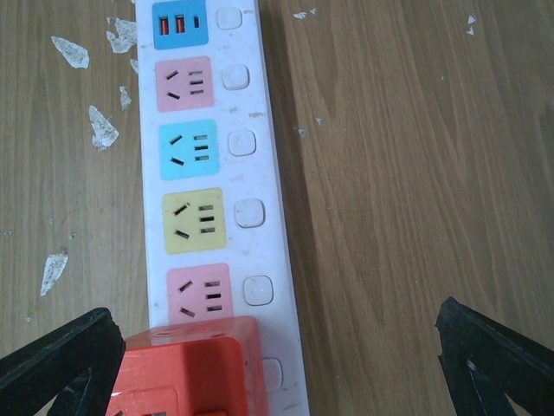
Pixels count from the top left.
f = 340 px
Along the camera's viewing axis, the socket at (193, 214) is 18.7 cm out.
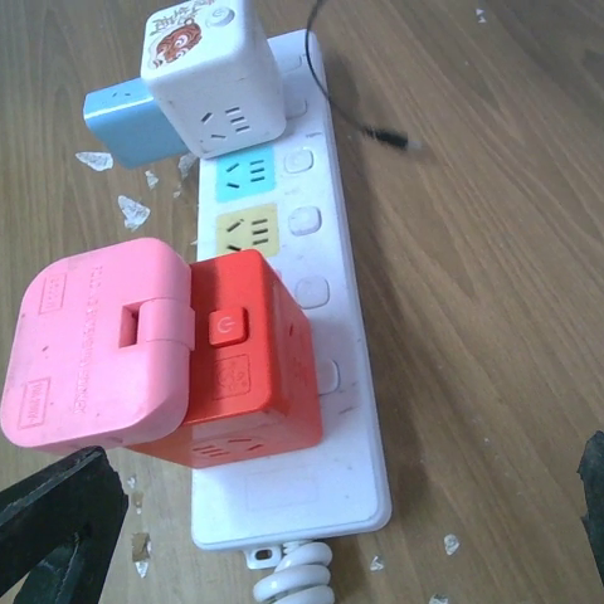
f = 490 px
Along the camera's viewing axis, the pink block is 14.7 cm out.
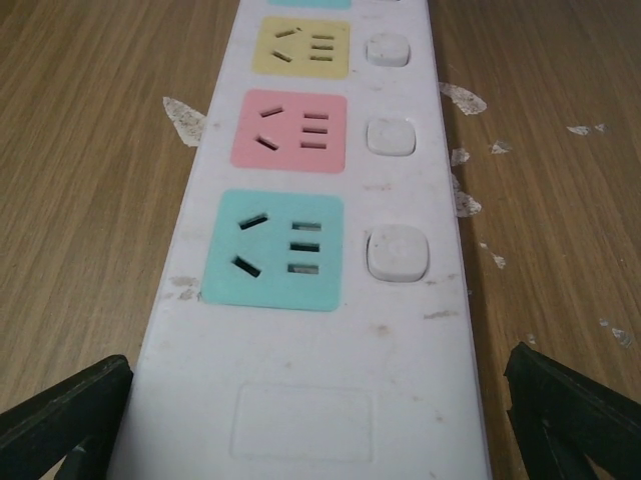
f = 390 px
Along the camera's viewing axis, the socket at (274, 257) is 10.1 cm out.
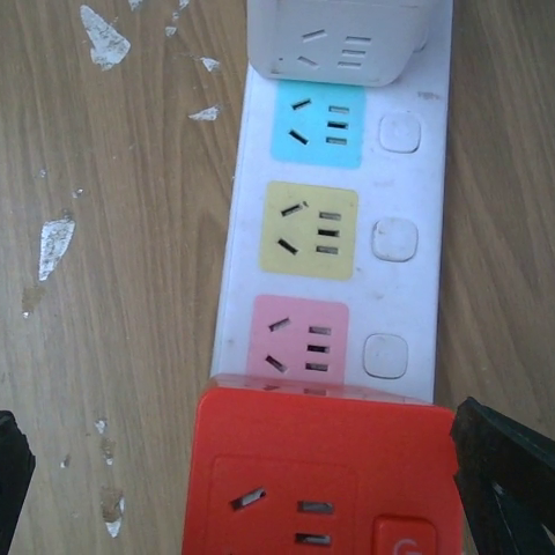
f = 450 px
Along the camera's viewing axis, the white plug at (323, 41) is 14.9 cm out.
